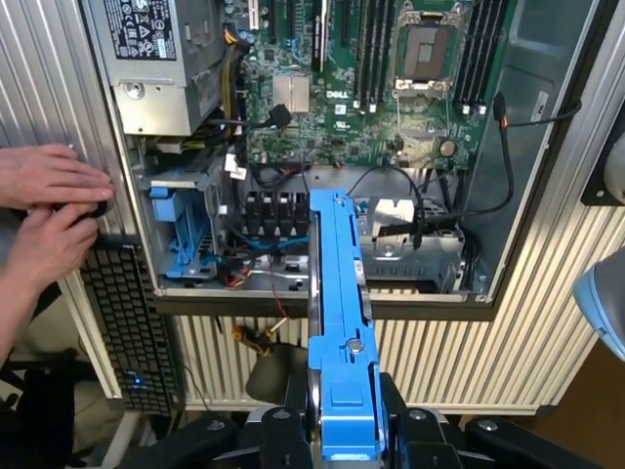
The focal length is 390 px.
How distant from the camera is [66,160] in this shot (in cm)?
50.8

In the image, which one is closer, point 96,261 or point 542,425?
point 96,261

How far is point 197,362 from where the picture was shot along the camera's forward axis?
0.79 m

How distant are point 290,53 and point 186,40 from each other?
15.8 cm

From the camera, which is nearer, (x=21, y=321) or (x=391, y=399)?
(x=391, y=399)

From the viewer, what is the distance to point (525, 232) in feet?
1.33

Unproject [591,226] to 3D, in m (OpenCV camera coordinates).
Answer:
(0.446, -0.021, 0.607)

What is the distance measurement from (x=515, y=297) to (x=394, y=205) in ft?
1.24

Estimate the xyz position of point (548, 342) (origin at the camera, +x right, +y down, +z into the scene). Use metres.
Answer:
(0.470, 0.206, 0.756)

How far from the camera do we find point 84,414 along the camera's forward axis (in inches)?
88.03

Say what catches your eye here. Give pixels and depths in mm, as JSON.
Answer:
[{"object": "disk", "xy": [337, 322], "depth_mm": 136}, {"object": "black keyboard", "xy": [122, 322], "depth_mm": 676}]

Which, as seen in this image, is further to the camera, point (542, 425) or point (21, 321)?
point (542, 425)

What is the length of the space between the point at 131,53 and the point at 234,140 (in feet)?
0.52

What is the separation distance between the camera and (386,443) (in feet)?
0.35

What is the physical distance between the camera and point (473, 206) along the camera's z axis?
526 mm

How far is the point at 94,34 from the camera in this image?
0.31m

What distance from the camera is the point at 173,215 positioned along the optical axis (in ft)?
1.35

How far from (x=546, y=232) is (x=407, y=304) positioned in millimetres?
316
